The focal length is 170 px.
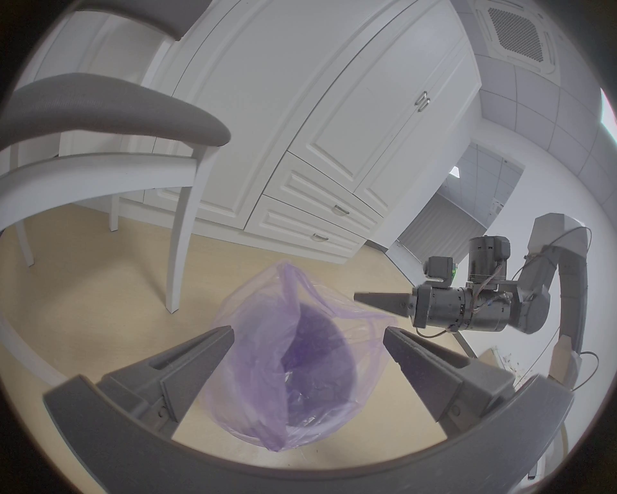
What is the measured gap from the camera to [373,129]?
1.907 feet

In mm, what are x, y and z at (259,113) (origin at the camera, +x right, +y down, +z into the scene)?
(-148, -407, 408)

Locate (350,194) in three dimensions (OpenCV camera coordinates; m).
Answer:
(0.207, -0.262, 0.777)

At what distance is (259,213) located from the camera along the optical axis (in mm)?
653

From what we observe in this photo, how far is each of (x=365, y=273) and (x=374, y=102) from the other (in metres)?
1.200

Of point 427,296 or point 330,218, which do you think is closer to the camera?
point 427,296

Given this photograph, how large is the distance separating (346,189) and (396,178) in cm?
34.6

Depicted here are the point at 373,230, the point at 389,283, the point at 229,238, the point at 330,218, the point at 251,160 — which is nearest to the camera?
the point at 251,160

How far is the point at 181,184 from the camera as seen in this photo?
0.585 feet

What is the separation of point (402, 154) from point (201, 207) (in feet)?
3.171

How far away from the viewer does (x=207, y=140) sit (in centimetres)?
15.1

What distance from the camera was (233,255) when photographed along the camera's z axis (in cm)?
65.5

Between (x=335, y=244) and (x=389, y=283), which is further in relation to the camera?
(x=389, y=283)

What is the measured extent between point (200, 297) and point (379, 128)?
92.1 centimetres

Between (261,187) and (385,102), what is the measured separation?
2.023 ft

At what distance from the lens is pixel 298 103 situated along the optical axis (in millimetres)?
427

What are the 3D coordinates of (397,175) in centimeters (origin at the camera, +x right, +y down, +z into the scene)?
(49.5, -40.3, 81.4)

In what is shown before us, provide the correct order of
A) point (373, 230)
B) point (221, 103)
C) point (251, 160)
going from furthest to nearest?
1. point (373, 230)
2. point (251, 160)
3. point (221, 103)

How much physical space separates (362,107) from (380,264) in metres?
1.695

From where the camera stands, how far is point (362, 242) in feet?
3.650

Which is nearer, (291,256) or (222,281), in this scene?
(222,281)

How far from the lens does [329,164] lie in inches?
24.65

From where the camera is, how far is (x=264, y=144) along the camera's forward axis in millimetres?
482
